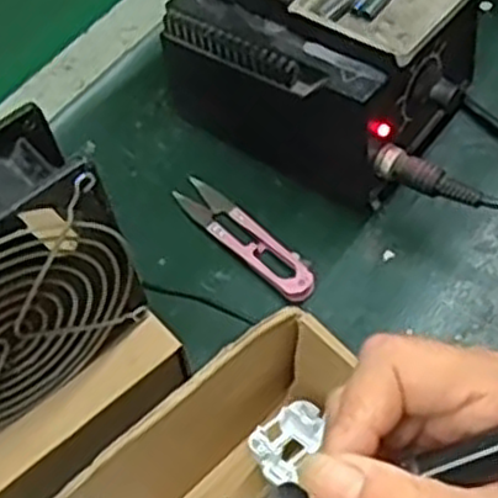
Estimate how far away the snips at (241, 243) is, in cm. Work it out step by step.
Opposite edges: (173, 191), (305, 301)
True size: about 9.5 cm
Size in pixels = sqrt((305 - 173)^2 + (301 - 191)^2) = 172 px
Focal length: about 880 px
Depth = focal length * true size / size in pixels = 880 * 9.5 / 172 = 48.6 cm
